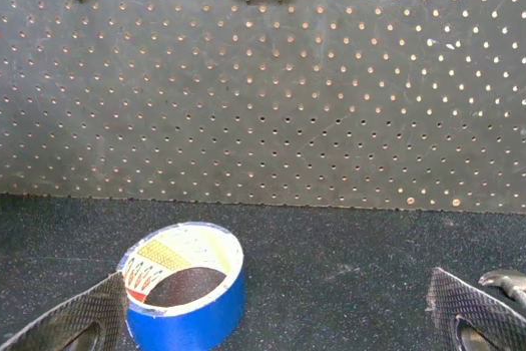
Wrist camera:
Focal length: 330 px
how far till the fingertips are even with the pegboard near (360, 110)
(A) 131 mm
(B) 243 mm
(B) 243 mm
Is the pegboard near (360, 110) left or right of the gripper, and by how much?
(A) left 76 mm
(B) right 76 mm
(B) right 76 mm
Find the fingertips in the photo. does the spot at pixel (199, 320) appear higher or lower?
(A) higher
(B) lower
(B) lower
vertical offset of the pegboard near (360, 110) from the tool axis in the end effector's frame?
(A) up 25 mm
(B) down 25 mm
(B) down 25 mm
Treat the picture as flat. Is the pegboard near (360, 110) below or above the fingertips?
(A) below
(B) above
(B) above
